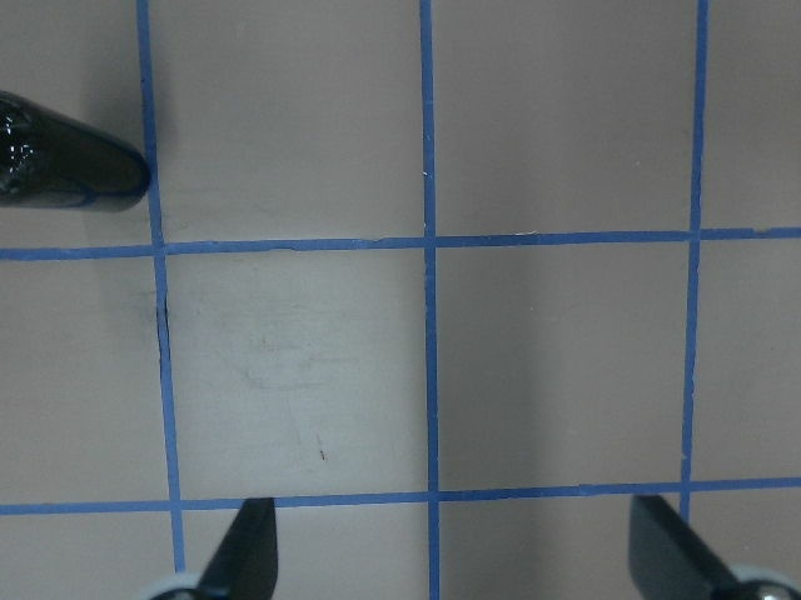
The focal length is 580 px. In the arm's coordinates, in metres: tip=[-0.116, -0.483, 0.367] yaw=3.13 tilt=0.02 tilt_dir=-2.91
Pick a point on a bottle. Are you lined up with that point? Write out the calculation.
Bottle: at (59, 163)
Spot straight below the gripper: (409, 325)
Error right in the picture ≈ -0.228 m
Error up in the picture ≈ 0.126 m
Picture right, in the arm's axes = (cos(yaw), sin(yaw)) = (cos(3.13), sin(3.13)) = (-1.000, 0.012)
Picture up, in the arm's axes = (-sin(yaw), cos(yaw)) = (-0.012, -1.000)
Move = error right * picture right + error up * picture up = -0.228 * (-1.000, 0.012) + 0.126 * (-0.012, -1.000) = (0.226, -0.129) m
Target = tip + move = (-0.116, -0.483) + (0.226, -0.129) = (0.110, -0.612) m
Length of the move = sqrt(0.226^2 + (-0.129)^2) = 0.260 m
Lined up (within 0.02 m)? 0.260 >= 0.02, so no
